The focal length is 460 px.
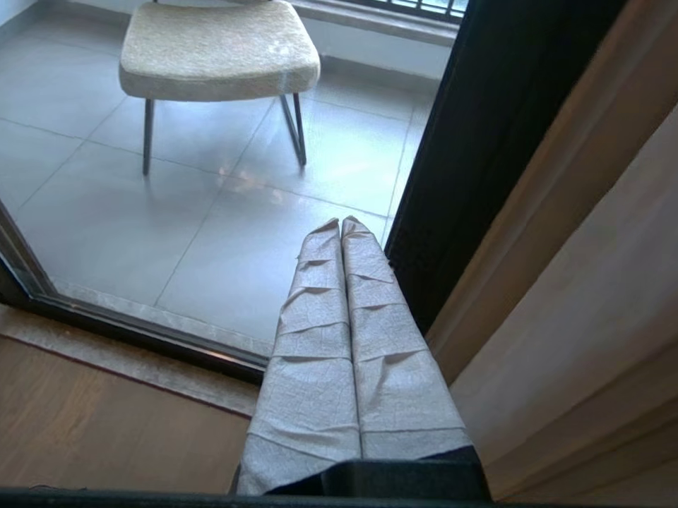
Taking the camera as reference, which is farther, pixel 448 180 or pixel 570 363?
pixel 448 180

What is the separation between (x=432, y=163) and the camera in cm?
60.0

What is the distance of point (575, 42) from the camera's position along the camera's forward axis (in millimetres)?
449

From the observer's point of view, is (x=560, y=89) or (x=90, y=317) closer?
(x=560, y=89)

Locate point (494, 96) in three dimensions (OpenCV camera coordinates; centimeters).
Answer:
(16.7, -17.1, 51.2)

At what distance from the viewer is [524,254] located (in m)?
0.53

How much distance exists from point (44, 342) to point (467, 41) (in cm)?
122.6

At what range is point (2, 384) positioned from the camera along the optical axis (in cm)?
108.7

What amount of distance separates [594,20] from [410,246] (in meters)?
0.36

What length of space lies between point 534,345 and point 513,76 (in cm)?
27.6

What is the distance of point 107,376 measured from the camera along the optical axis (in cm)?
113.5

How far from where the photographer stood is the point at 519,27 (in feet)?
1.50

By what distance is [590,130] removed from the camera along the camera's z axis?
1.362ft

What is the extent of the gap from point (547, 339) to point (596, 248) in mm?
104

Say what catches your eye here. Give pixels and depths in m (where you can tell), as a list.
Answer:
- curtains (631, 240)
- stone sill (122, 357): 1.164 m

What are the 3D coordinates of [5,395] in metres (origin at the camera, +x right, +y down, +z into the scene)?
(-0.835, 0.355, 1.073)

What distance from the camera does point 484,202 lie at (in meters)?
0.61

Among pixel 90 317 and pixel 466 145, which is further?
pixel 90 317
